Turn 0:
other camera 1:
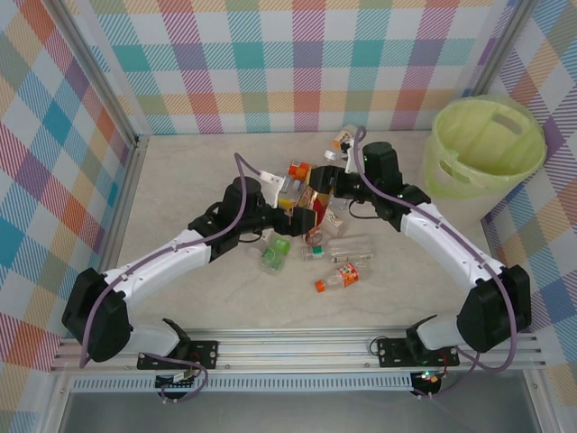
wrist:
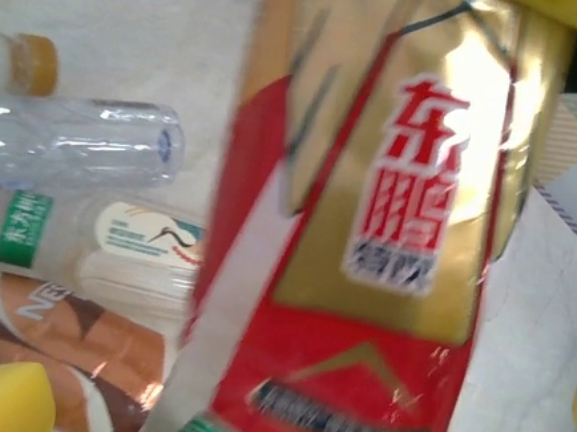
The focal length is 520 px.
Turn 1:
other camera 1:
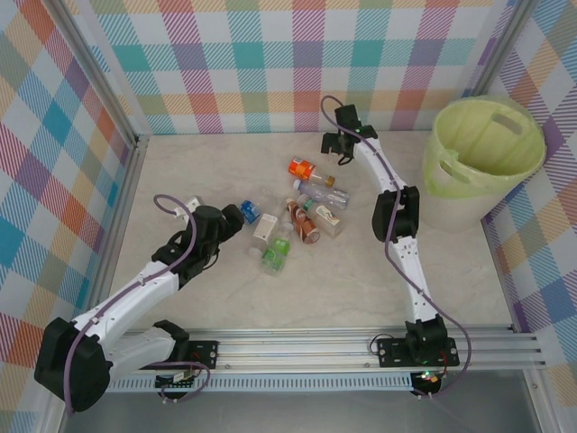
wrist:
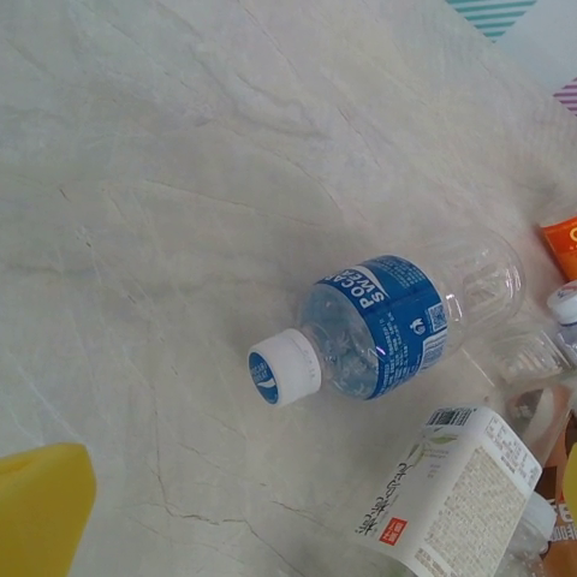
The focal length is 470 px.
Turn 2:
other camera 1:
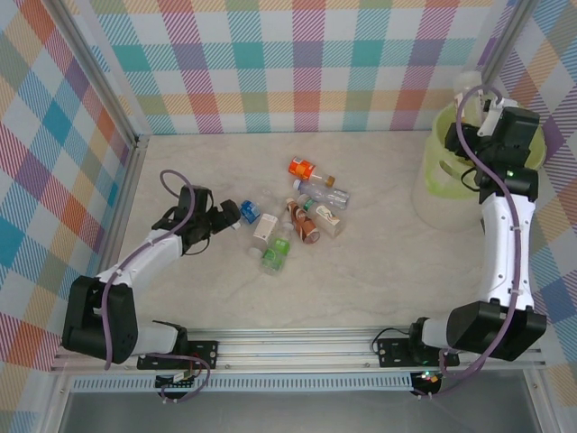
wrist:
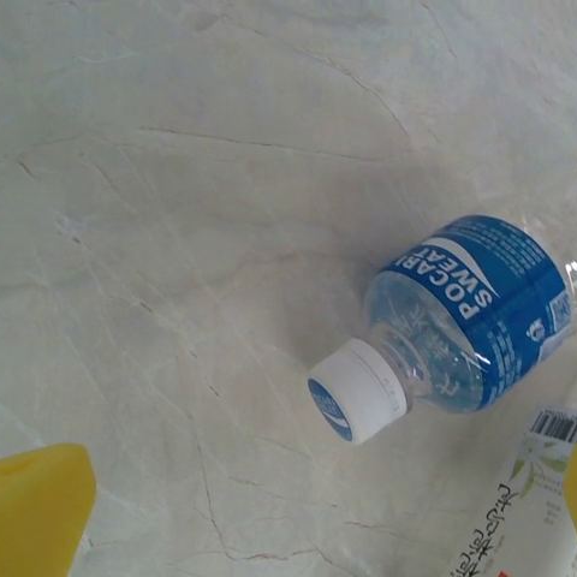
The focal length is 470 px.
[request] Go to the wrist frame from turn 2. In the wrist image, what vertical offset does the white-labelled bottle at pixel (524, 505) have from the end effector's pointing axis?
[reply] 2.8 inches down
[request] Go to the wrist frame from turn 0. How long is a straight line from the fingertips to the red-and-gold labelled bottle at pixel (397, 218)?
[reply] about 1.3 inches
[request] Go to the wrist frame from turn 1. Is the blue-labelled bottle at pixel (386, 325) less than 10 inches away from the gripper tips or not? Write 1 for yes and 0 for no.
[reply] 1
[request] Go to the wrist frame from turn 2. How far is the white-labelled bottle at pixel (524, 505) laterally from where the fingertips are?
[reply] 2.8 inches right
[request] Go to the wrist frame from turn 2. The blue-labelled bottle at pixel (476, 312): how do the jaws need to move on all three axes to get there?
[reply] 1.8 inches right; 0.0 inches up; 2.4 inches forward
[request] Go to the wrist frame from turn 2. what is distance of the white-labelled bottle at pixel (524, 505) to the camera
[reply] about 6.6 inches
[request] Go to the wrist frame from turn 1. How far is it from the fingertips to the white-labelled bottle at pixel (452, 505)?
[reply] about 4.7 inches
